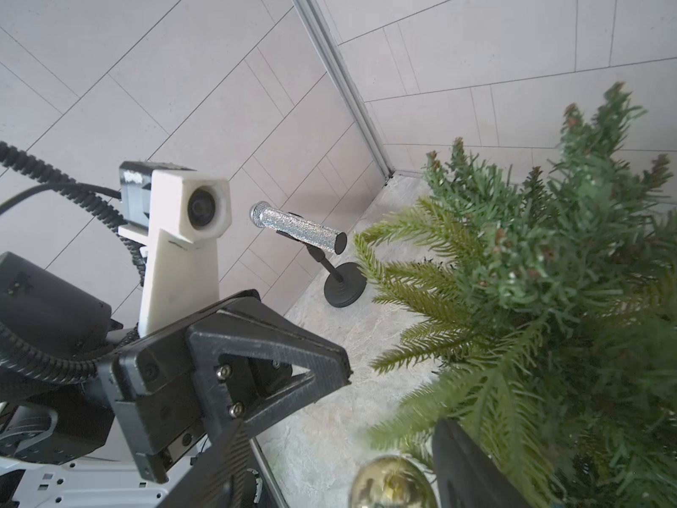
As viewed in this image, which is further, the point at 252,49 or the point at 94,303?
the point at 252,49

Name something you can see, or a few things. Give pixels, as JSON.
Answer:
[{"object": "gold ball", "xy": [389, 481]}]

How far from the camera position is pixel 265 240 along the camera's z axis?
739mm

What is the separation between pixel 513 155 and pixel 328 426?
0.597m

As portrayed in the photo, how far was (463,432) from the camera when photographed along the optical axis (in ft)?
0.264

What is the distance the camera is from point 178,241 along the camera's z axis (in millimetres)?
159

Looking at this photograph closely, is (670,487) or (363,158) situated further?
(363,158)

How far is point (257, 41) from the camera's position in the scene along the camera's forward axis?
607 mm

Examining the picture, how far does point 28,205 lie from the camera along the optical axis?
1.612 ft

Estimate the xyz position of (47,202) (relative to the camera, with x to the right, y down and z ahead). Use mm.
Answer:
(-507, -83, 503)

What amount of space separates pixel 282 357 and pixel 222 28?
2.162 ft

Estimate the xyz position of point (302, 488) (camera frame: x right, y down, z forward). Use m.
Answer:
(-0.063, 0.383, 0.481)

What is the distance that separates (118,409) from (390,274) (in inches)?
6.43

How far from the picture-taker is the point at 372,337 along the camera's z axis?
0.576 m

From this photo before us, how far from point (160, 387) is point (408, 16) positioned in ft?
1.990

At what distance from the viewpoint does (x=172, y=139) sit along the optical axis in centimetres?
57.6

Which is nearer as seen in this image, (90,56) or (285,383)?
(285,383)

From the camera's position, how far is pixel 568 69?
0.403m
